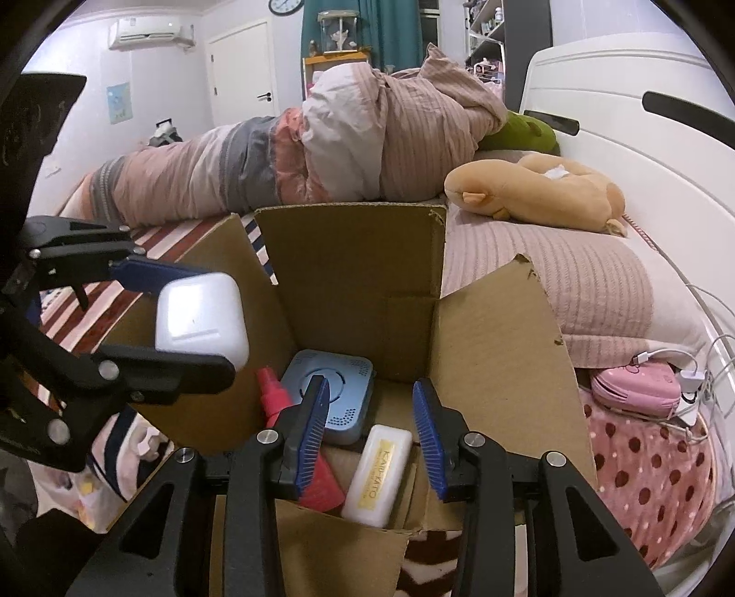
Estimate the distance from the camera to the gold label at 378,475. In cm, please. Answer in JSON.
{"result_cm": 17.6}
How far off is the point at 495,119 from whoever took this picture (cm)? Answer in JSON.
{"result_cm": 48.8}
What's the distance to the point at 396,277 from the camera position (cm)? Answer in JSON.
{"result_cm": 19.1}
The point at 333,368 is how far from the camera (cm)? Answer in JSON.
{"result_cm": 25.3}
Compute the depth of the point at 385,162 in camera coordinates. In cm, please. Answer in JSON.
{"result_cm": 53.3}
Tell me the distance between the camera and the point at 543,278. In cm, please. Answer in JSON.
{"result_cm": 24.9}
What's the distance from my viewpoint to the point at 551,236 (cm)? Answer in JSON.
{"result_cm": 29.3}
